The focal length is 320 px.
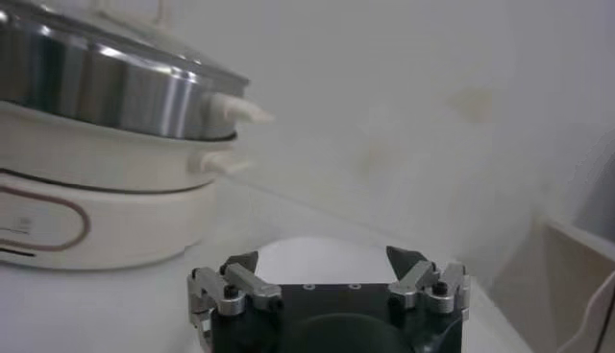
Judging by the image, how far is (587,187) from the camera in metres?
0.66

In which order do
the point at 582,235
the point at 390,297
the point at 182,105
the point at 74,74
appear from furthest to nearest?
the point at 582,235, the point at 182,105, the point at 74,74, the point at 390,297

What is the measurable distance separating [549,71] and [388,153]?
343mm

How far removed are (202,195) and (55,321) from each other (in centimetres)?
17.0

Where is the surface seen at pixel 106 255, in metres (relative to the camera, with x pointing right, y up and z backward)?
(-0.194, -0.071, -0.299)

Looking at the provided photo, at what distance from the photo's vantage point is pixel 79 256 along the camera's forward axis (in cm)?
28.8

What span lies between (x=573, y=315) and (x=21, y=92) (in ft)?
3.23

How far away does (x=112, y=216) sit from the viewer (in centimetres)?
28.7

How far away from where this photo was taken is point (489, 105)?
638 millimetres

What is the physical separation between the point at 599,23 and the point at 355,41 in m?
0.45

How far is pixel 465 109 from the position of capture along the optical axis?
643 mm

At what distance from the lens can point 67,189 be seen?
10.45 inches

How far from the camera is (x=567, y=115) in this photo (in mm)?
631

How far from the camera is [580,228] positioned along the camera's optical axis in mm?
674

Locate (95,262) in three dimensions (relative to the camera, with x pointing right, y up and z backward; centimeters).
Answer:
(-20.2, -7.7, -29.7)

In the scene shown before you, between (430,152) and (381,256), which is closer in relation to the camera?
(381,256)

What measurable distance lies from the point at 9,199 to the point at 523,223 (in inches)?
32.51

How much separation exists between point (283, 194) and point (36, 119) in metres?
0.50

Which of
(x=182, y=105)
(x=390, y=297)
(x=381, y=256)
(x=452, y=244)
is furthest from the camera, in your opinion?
(x=452, y=244)

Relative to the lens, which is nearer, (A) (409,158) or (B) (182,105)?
(B) (182,105)

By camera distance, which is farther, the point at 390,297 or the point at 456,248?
the point at 456,248

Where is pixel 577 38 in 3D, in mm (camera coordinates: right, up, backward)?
(504, 268, -600)

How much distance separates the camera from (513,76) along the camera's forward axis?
62.3 centimetres
